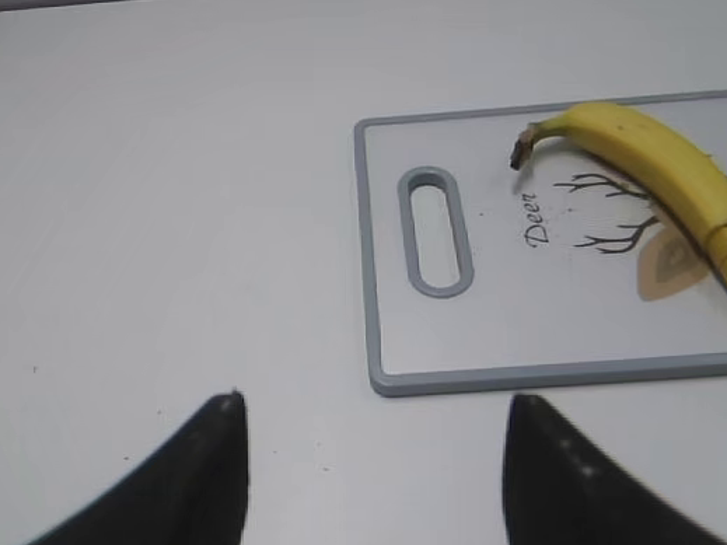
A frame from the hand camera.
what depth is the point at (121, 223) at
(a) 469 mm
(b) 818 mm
a
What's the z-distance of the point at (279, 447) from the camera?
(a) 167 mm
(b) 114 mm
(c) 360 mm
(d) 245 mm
c
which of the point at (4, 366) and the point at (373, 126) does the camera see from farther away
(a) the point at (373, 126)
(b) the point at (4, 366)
a
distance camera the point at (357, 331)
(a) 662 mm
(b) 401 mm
b
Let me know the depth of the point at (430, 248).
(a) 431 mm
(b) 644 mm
a
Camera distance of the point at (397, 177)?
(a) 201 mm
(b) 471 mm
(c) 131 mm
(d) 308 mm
b
